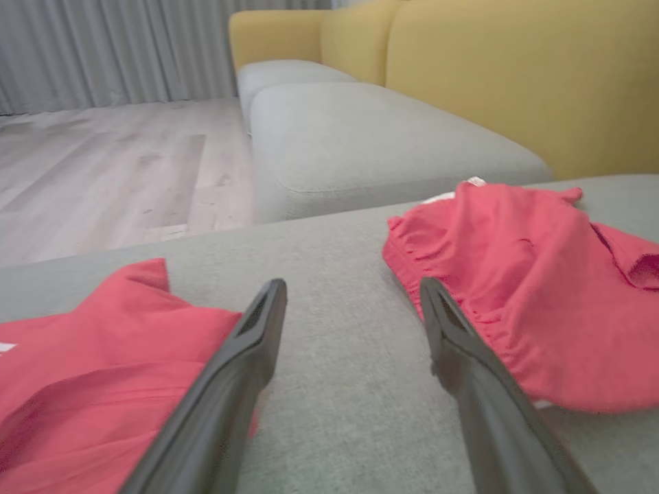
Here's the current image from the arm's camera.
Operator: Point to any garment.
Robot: (564, 301)
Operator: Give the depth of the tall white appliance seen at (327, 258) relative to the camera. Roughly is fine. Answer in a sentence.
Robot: I can't see the tall white appliance here.
